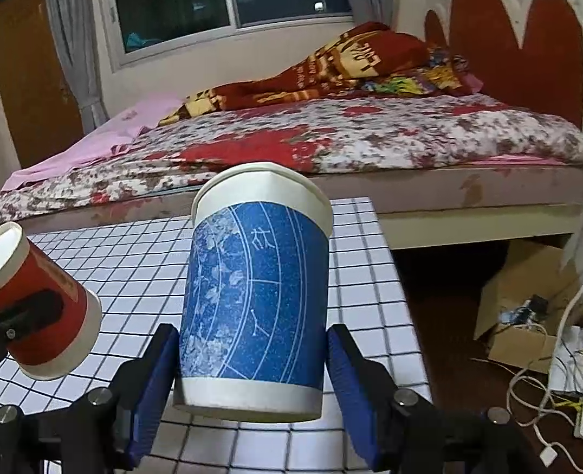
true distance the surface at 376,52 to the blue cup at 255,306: 147 centimeters
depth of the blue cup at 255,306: 10 centimeters
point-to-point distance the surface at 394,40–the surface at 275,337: 157 centimeters
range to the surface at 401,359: 30 centimeters
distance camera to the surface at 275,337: 10 centimeters
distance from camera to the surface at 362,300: 38 centimeters
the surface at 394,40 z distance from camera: 128 centimeters
